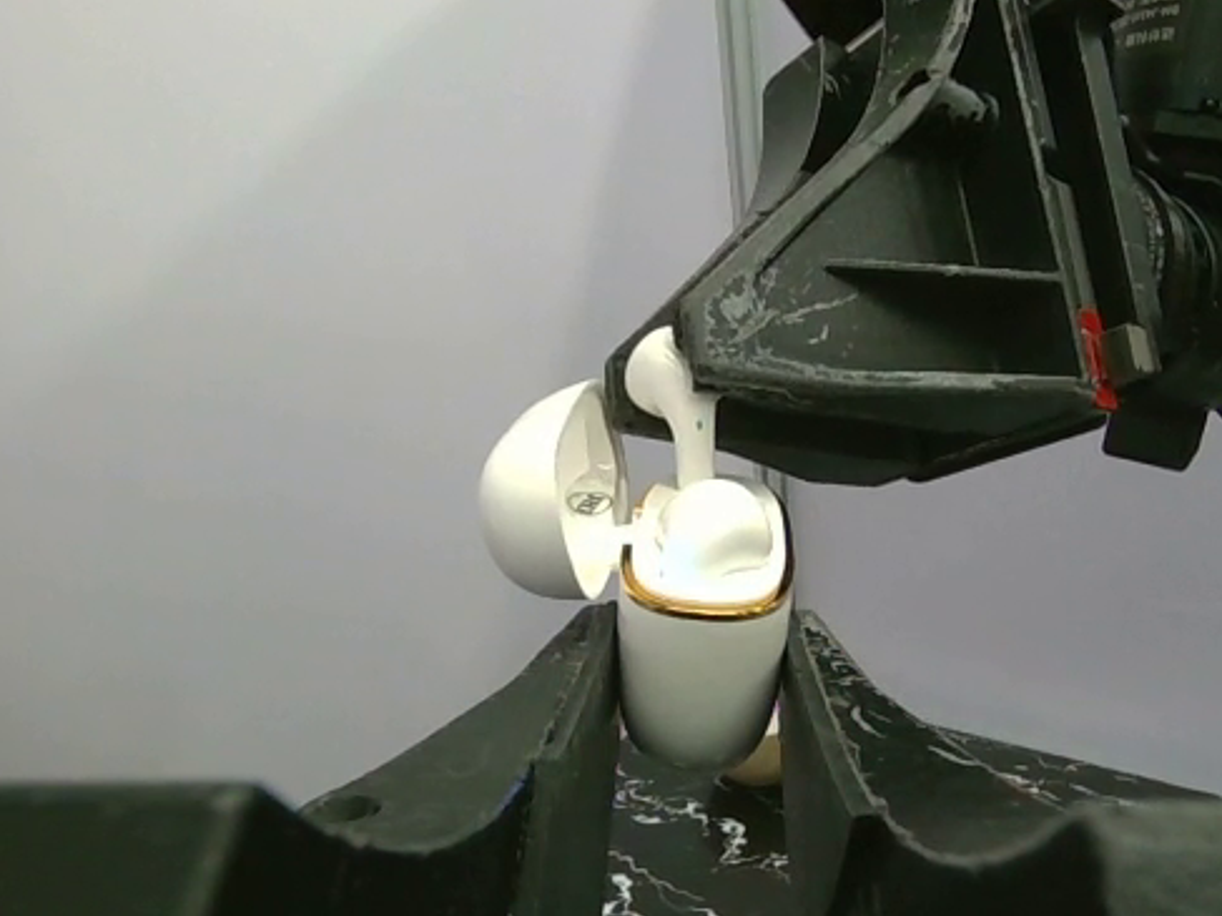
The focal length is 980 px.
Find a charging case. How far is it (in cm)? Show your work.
Position in the image: (701, 643)
Edges: (540, 404), (771, 708)
Apparent size = sqrt((771 - 540)^2 + (708 - 404)^2) = 382 px
Real size ≈ 5.0 cm
Distance = focal length * real size / apparent size = 980 * 5.0 / 382 = 12.8 cm
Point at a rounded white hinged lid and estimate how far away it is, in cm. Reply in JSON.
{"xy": [558, 473], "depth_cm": 12.0}
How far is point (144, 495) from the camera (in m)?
0.64
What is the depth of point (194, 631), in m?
0.67
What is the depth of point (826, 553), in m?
1.07
